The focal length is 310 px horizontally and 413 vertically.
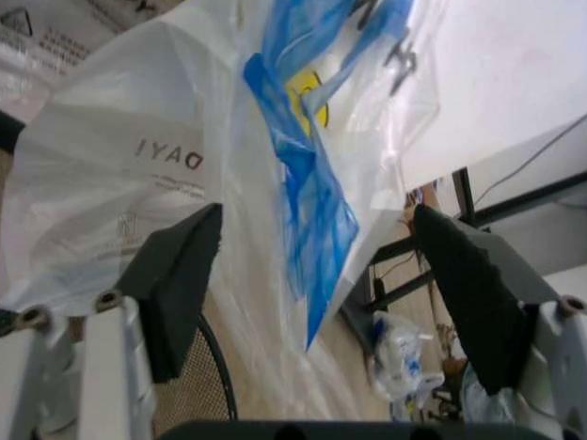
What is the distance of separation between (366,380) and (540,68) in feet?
3.768

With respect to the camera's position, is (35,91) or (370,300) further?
(370,300)

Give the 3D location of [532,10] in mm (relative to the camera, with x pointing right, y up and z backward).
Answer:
(281, 184, -356)

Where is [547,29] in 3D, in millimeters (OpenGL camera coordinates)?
(317, 178, -378)

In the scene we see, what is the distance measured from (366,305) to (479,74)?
1064 mm

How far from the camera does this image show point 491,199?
1.281 m

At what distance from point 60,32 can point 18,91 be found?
5.0cm

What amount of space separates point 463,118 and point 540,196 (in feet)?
3.265

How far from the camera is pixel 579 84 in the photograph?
46.1cm

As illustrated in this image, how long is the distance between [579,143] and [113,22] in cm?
138.8

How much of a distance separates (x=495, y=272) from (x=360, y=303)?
4.235ft

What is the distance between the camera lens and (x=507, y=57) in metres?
0.403

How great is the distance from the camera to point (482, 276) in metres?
0.095

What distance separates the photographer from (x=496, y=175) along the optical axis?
3.891ft

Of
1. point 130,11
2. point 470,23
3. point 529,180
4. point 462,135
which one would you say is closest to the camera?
point 130,11

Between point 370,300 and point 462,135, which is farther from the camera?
point 370,300

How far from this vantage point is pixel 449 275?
0.112 metres

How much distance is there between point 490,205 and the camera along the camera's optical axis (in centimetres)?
129.3

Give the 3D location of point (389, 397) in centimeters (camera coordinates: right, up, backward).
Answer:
(43.8, -60.2, -137.7)

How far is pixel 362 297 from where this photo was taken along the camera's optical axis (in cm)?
136.5

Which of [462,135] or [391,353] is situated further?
[391,353]

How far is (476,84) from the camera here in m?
0.433

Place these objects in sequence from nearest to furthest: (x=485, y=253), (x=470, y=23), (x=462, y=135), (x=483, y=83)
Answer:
(x=485, y=253), (x=470, y=23), (x=483, y=83), (x=462, y=135)
